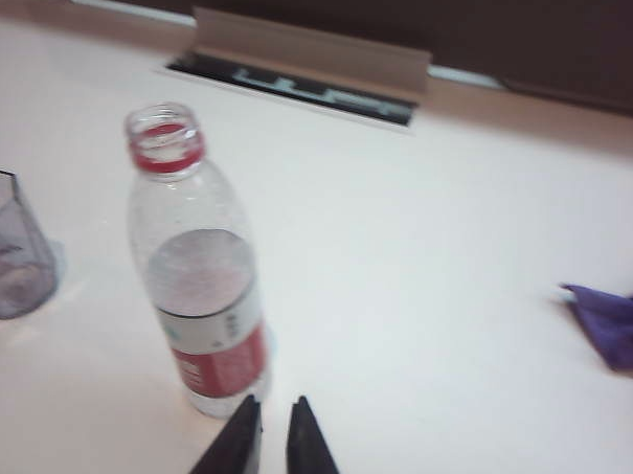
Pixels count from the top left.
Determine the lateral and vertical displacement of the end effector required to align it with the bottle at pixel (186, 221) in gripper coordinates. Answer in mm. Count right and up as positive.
-58, -33
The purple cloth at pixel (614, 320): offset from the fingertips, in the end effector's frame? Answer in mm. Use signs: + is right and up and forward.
+240, -182, +233
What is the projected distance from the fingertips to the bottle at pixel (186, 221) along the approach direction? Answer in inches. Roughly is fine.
5
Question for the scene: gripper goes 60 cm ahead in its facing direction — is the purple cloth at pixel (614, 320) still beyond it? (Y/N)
N.
